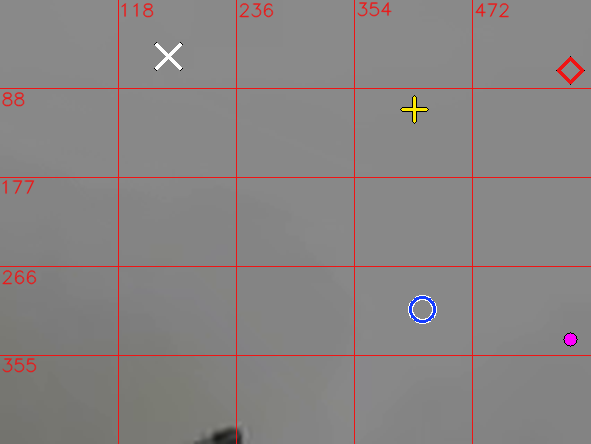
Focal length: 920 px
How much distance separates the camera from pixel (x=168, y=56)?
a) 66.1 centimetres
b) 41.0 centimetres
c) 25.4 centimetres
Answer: a) 66.1 centimetres
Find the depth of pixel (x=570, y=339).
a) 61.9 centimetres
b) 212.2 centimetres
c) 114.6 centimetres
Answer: a) 61.9 centimetres
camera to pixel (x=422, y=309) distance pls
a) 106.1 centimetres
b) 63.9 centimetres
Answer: b) 63.9 centimetres
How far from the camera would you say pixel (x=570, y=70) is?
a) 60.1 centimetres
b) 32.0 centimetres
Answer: a) 60.1 centimetres
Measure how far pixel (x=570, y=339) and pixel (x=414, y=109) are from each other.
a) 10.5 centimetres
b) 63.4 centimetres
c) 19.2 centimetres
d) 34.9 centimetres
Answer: c) 19.2 centimetres
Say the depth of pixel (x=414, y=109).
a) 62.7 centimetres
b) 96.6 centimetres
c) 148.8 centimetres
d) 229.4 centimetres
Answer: a) 62.7 centimetres
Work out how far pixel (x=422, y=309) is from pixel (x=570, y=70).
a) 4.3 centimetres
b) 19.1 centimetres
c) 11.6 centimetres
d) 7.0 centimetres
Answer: b) 19.1 centimetres
